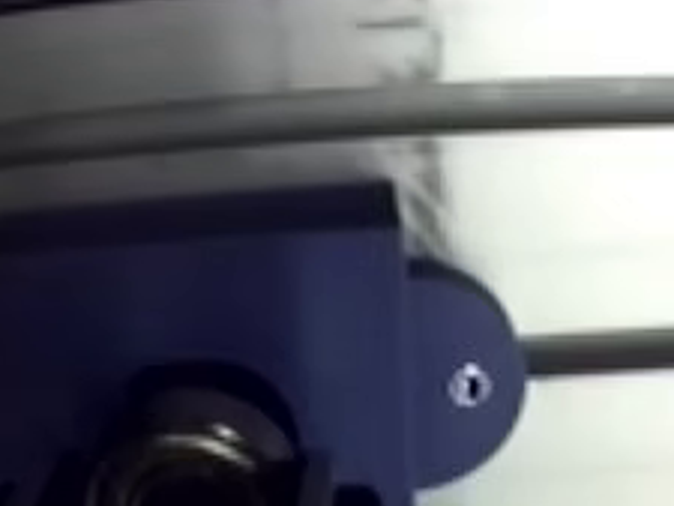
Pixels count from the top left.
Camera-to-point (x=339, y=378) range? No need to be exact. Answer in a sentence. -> In this image, the depth of point (x=339, y=378) is roughly 19 centimetres.
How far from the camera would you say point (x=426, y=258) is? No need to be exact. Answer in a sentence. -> Measured from the camera, point (x=426, y=258) is 21 centimetres away.
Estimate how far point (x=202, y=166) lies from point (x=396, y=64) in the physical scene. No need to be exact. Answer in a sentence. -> Between point (x=396, y=64) and point (x=202, y=166), the distance is 4 centimetres.
